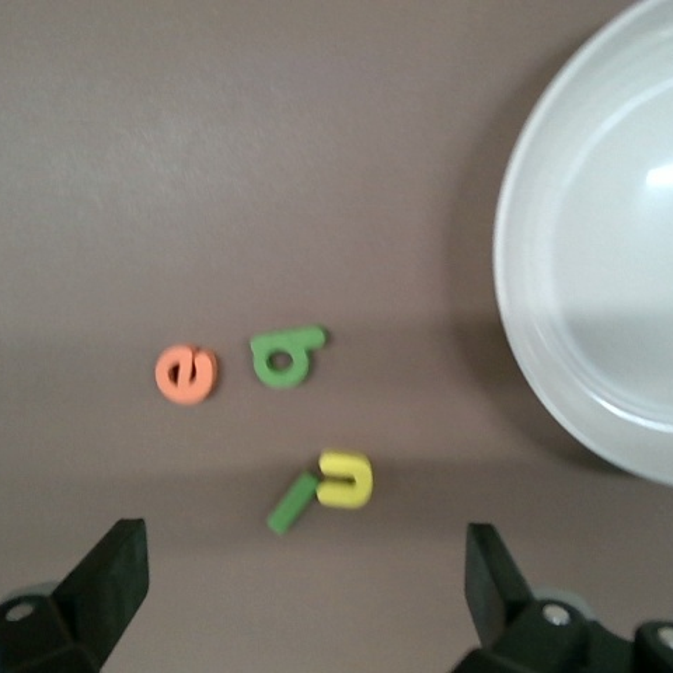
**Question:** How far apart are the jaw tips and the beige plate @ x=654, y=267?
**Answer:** 17.8 cm

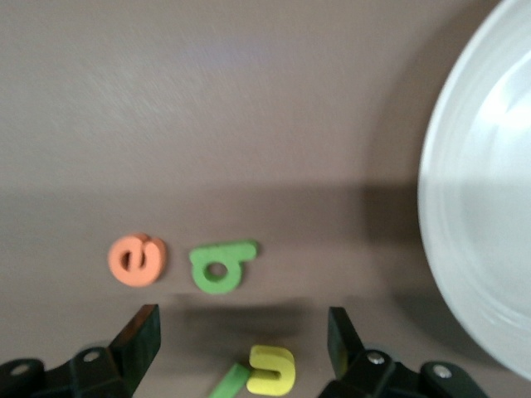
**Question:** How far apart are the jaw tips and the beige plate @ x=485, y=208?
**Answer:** 12.8 cm

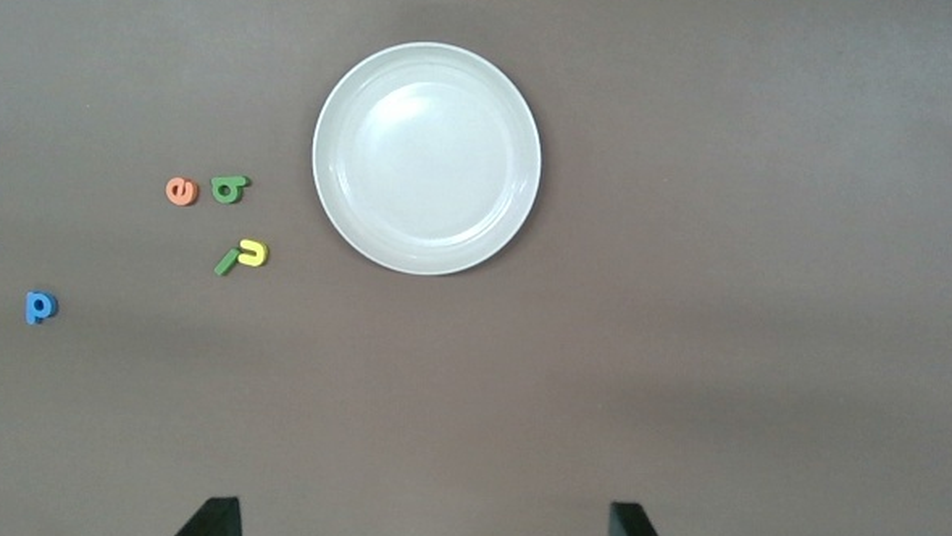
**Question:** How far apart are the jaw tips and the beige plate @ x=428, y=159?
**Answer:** 43.5 cm

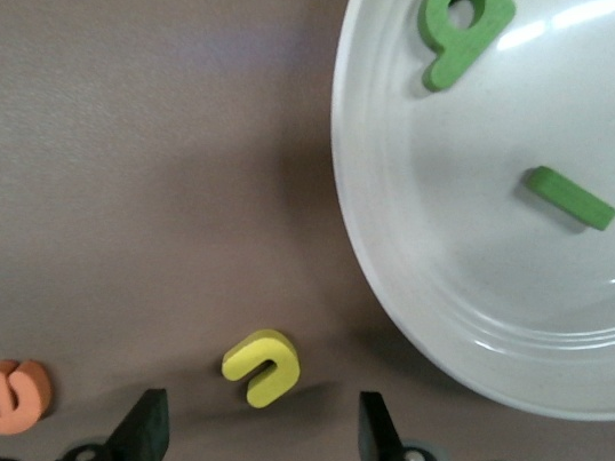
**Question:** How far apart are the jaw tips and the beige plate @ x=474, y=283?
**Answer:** 8.9 cm

